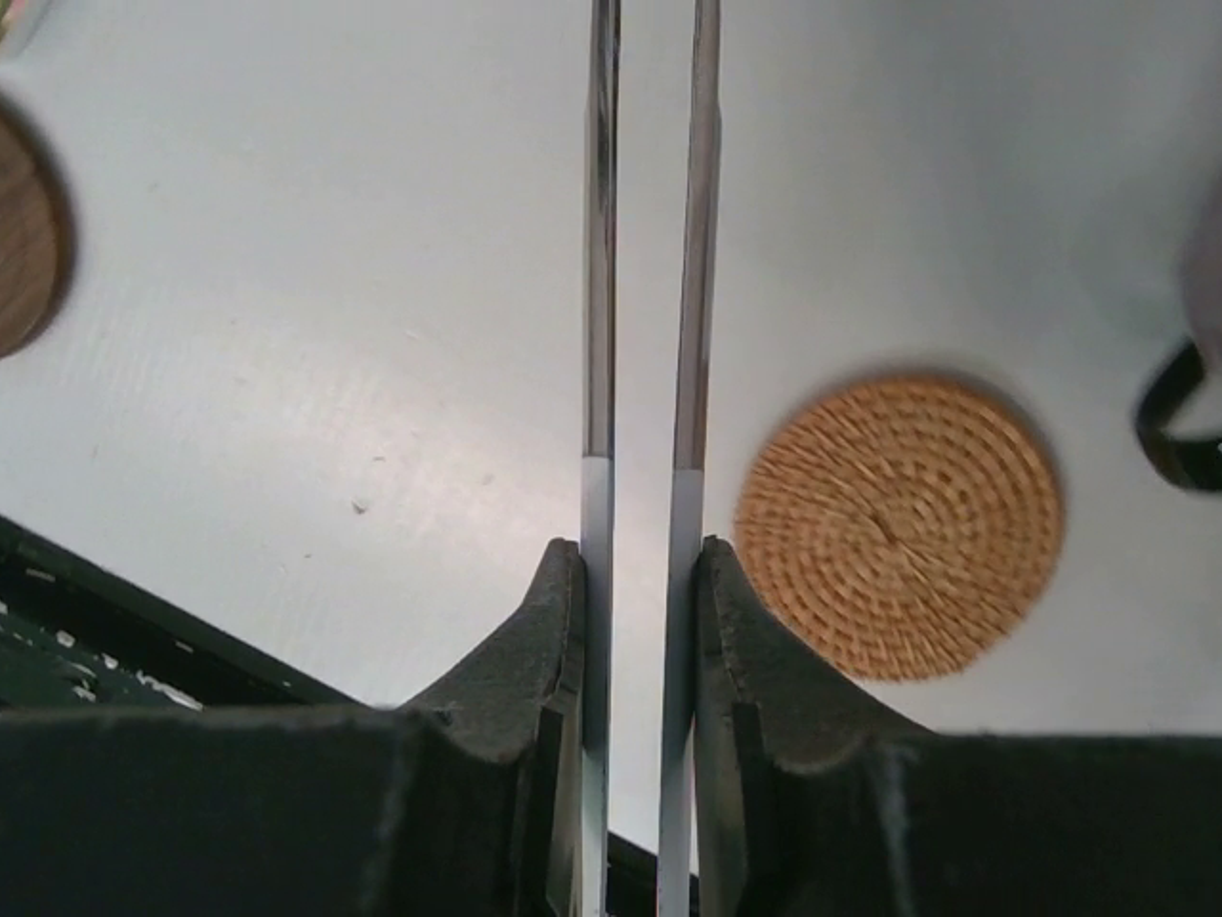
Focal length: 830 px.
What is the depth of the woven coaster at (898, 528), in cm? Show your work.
Real size ≈ 9.7 cm
Edges: (792, 414), (1008, 631)
Apparent size = √((1008 - 792)² + (631 - 414)²) = 306 px
Depth = focal length × real size / apparent size = 830 × 9.7 / 306 = 26.3 cm
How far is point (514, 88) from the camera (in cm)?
23.4
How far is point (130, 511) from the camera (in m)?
0.285
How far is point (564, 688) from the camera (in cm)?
8.2
